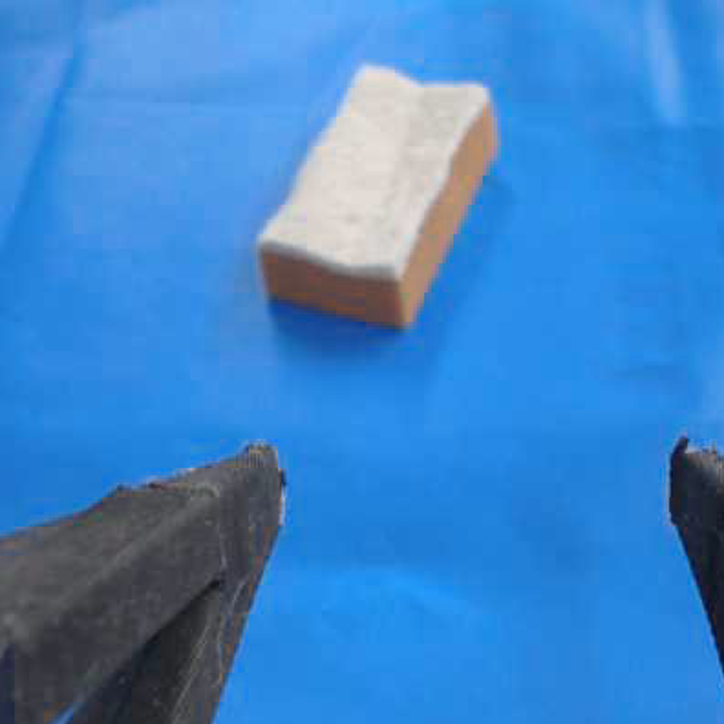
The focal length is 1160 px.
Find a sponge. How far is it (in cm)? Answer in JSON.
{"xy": [355, 245], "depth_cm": 40.7}
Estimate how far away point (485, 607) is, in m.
0.356
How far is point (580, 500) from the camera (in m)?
0.376
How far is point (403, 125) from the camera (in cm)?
44.4
